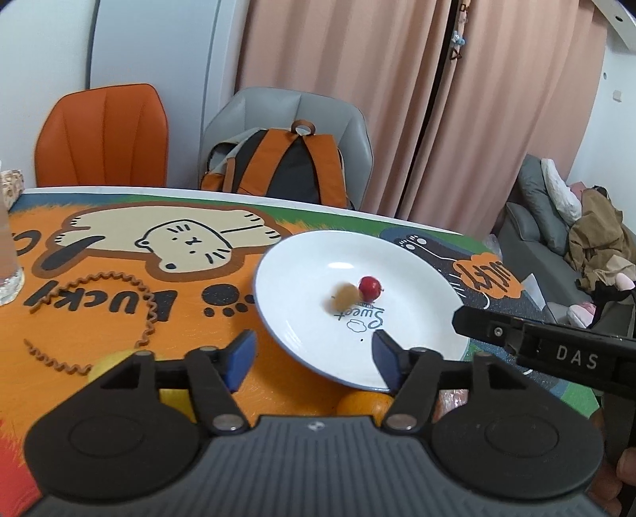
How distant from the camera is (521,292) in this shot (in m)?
0.41

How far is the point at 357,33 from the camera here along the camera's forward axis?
109.7 centimetres

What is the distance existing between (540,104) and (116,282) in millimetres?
2283

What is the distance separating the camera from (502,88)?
4.107 ft

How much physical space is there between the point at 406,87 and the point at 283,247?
1404mm

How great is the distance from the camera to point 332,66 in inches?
47.29

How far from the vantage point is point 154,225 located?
1.155ft

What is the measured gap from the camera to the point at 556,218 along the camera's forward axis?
149.0cm

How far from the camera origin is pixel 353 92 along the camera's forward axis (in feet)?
4.22

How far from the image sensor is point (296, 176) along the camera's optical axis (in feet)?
2.24

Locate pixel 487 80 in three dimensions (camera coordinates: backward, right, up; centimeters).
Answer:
(-121.7, 97.8, 104.7)

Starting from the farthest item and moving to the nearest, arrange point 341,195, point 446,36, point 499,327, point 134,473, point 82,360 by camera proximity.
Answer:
point 446,36 → point 341,195 → point 82,360 → point 499,327 → point 134,473

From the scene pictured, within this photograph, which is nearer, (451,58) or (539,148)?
(451,58)

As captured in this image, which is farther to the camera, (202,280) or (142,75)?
(142,75)

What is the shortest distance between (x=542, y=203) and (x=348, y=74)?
1.52m

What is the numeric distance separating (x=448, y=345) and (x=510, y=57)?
1.87 m

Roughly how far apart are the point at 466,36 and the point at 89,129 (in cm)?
176.9

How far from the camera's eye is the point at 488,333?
0.12m

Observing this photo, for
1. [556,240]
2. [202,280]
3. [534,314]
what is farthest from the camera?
[556,240]

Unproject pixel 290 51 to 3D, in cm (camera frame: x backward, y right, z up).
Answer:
(-114.8, -11.8, 102.8)

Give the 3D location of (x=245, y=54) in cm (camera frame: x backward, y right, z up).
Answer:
(-111.2, -33.2, 99.5)

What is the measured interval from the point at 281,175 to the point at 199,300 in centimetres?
47.6
